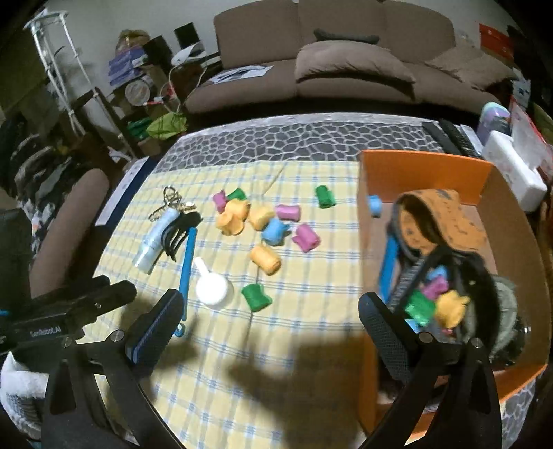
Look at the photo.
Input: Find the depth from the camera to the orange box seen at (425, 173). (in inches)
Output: 9.1
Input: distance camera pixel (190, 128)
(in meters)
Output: 1.133
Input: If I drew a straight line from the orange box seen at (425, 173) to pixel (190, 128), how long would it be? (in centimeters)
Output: 126.8
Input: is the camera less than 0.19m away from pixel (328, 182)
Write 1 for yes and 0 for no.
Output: 0
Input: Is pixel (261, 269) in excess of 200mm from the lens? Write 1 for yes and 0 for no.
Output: 1
